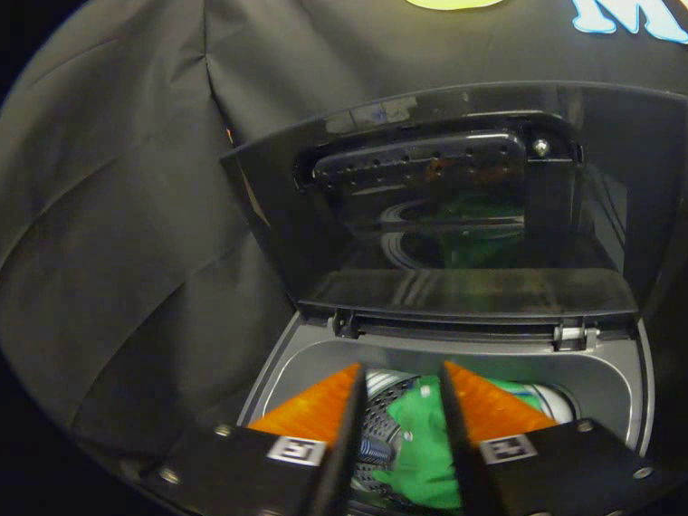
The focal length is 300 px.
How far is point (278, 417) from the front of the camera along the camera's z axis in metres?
0.103

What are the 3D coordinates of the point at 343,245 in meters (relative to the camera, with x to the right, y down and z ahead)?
(-0.001, -0.012, 0.255)

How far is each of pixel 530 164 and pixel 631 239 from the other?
10.1 centimetres

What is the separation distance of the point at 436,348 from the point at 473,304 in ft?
0.189

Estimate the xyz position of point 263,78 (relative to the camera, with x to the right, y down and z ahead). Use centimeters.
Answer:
(-21.4, -46.3, 55.1)

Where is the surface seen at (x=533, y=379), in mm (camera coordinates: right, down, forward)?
(166, 134, 211)

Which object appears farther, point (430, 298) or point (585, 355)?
point (430, 298)

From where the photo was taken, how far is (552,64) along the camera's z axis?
1.267 feet

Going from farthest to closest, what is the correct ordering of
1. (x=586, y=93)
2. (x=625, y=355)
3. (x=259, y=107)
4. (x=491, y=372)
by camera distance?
(x=259, y=107) → (x=491, y=372) → (x=625, y=355) → (x=586, y=93)

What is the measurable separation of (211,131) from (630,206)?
0.745 metres

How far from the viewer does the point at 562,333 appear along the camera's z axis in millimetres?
185

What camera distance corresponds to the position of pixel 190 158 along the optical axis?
1.881 feet

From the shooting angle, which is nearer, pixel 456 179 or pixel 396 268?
pixel 456 179

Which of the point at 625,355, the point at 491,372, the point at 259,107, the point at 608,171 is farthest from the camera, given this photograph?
the point at 259,107

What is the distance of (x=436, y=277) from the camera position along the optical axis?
0.242m

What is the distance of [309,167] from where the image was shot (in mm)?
209

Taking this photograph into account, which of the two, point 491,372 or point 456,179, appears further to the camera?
point 491,372

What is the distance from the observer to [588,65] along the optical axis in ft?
1.116

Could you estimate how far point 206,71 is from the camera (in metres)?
0.529

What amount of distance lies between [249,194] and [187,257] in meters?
0.465

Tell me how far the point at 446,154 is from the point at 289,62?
0.609m

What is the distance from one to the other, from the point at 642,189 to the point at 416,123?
6.13 inches

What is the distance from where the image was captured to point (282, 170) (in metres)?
0.220
